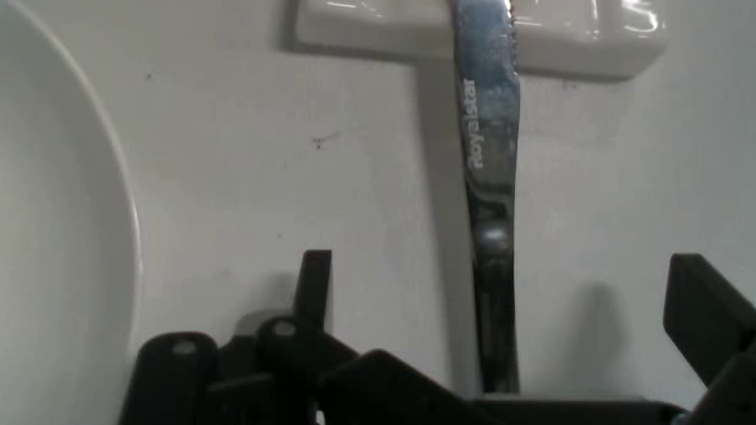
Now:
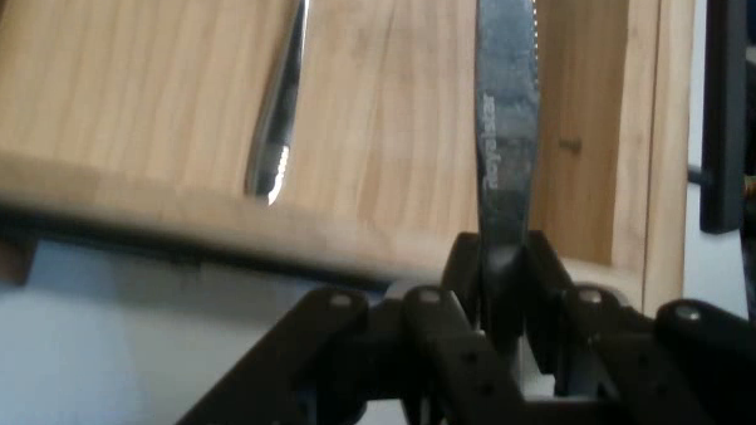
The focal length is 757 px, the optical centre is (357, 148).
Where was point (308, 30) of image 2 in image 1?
out of view
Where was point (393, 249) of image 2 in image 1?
out of view
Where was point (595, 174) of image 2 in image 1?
out of view
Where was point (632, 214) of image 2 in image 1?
out of view
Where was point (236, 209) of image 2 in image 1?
out of view
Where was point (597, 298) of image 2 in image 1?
on the gripper
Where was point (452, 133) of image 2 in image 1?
out of view
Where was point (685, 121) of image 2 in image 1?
out of view
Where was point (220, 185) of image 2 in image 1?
out of view
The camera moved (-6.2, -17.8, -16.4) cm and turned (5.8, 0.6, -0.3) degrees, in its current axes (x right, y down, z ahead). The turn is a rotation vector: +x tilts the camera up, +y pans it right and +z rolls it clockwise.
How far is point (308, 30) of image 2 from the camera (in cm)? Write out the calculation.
Same point in image 1: out of view, so can't triangulate
Estimated depth ≈ 43.5 cm
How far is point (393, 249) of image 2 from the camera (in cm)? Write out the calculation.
Same point in image 1: out of view, so can't triangulate
Estimated depth ≈ 30.5 cm
